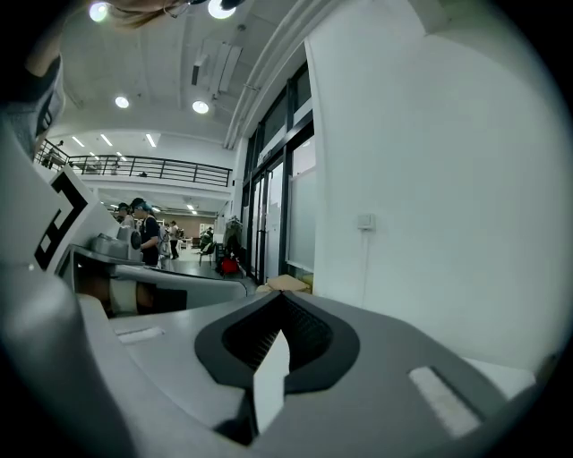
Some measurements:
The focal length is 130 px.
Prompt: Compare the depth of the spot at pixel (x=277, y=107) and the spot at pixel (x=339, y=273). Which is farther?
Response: The spot at pixel (x=277, y=107).

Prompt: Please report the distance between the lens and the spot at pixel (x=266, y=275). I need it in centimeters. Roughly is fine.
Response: 239 centimeters.

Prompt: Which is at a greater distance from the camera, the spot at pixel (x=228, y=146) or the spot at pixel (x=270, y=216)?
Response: The spot at pixel (x=228, y=146).

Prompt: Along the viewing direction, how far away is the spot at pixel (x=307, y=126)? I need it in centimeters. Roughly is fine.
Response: 148 centimeters.

